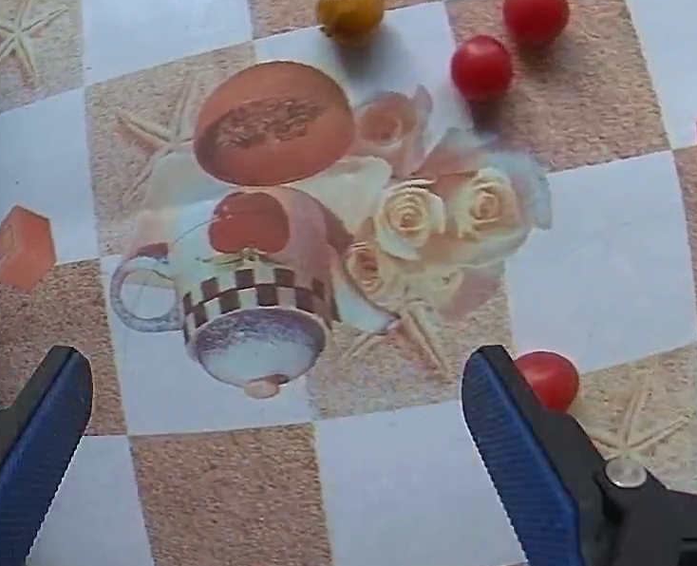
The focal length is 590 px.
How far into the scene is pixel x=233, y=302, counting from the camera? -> approx. 18.5 cm
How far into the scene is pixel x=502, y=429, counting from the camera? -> approx. 9.7 cm
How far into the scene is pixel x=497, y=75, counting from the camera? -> approx. 16.0 cm
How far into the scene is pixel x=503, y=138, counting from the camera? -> approx. 17.6 cm
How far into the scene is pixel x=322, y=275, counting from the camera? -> approx. 18.2 cm
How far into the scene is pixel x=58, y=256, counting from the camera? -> approx. 19.1 cm
